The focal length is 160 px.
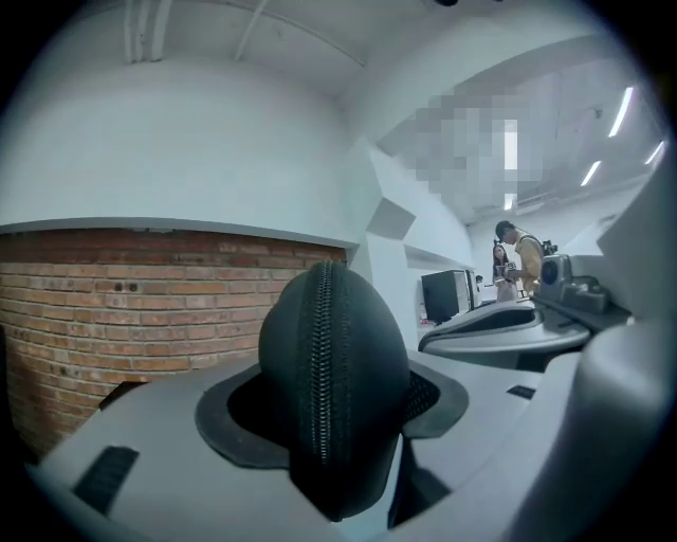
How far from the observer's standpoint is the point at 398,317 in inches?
38.35

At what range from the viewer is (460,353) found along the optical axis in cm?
7.6

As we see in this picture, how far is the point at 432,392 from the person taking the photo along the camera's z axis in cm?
5.7

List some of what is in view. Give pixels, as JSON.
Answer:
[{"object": "glasses case", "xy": [333, 382]}]

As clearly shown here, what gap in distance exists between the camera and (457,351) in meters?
0.077

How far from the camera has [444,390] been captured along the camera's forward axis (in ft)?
0.167

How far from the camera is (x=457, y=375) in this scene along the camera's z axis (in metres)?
0.057

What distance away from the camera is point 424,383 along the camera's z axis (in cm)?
6.2

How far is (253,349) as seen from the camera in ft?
1.995
